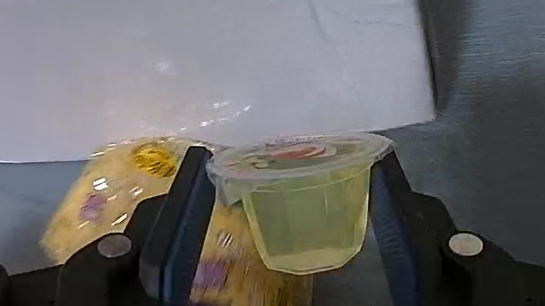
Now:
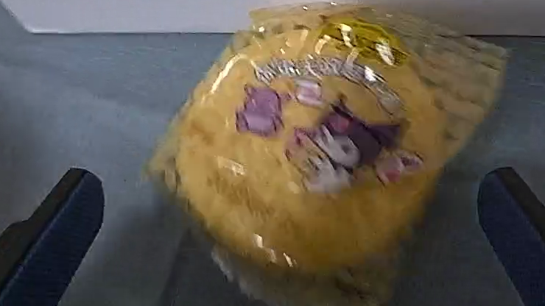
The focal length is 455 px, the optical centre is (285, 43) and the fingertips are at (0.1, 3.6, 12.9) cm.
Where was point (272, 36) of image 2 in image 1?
[106, 162]
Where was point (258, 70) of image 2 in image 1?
[95, 184]
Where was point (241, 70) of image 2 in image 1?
[87, 184]
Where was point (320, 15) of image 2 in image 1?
[129, 147]
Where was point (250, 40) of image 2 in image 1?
[96, 166]
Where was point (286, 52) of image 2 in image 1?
[110, 172]
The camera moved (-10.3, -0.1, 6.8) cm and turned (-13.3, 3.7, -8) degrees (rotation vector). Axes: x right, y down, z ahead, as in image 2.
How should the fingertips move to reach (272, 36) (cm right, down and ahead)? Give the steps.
In image 1: (106, 162)
Lens distortion: too large to triangulate
Estimated depth ≈ 14.1 cm
Right of the camera = (x − centre x) × depth / focal length = (272 − 285) × 14.1 / 455 = -0.4 cm
Down from the camera = (y − centre y) × depth / focal length = (36 − 43) × 14.1 / 455 = -0.2 cm
From the fingertips = (right, down, depth) − fingertips = (-0.4, -0.2, 14.1) − (0.1, 3.6, 12.9) = (-0.5, -3.8, 1.2) cm
If I closed now, would that point be between the fingertips? no
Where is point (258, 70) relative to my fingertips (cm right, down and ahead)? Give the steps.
In image 1: (95, 184)
Lens distortion: too large to triangulate
Estimated depth ≈ 13.5 cm
Right of the camera = (x − centre x) × depth / focal length = (258 − 285) × 13.5 / 455 = -0.8 cm
Down from the camera = (y − centre y) × depth / focal length = (70 − 43) × 13.5 / 455 = 0.8 cm
From the fingertips = (right, down, depth) − fingertips = (-0.8, 0.8, 13.5) − (0.1, 3.6, 12.9) = (-0.9, -2.8, 0.6) cm
If I closed now, would that point be between the fingertips? no
